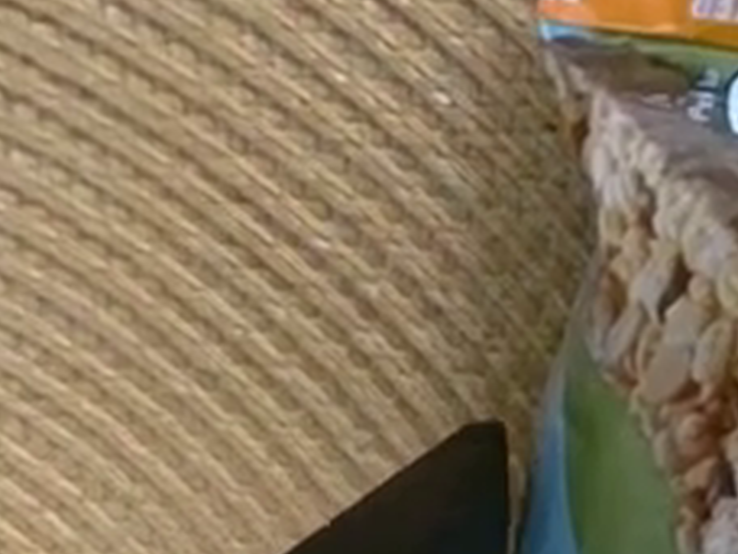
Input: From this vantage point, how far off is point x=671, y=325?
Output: 83 mm
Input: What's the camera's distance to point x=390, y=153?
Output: 122 mm
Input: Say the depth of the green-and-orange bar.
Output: 79 mm
